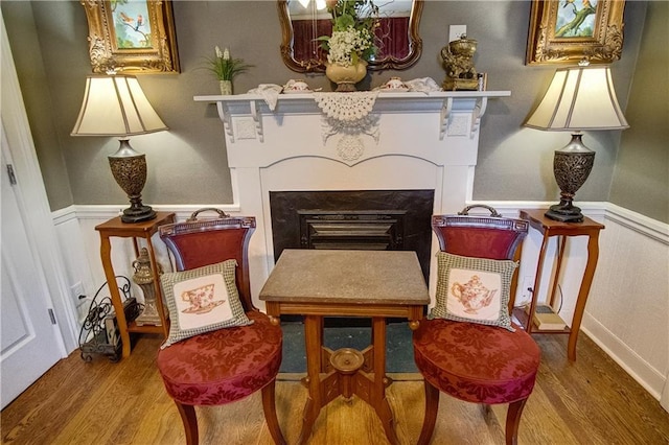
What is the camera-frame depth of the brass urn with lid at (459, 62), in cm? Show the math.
Edge pixels: (463, 34), (466, 90)
Actual size across the line of sight ≈ 29.8 cm
Apparent size = √((466 - 463)² + (90 - 34)²) = 56 px
Focal length ≈ 360 px
Distance = focal length × actual size / apparent size = 360 × 29.8 / 56 = 191.6 cm
